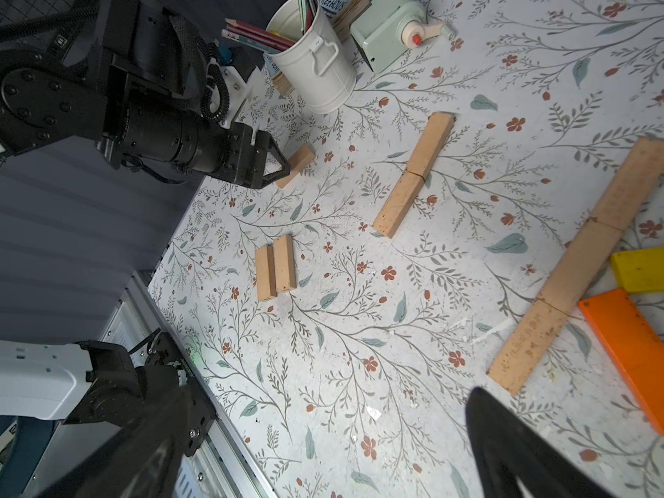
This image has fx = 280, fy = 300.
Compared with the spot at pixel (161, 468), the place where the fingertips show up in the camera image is higher.
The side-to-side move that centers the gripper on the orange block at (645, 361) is 8.7 inches to the right.
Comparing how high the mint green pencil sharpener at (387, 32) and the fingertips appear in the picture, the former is higher.
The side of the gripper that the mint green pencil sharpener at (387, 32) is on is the right.
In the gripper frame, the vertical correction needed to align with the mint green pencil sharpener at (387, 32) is 6.1 inches up.
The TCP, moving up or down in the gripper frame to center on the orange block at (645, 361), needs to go 2.7 inches down.
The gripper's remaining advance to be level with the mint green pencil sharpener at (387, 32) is 15.0 inches.
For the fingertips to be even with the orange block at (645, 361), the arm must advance 3.2 inches.
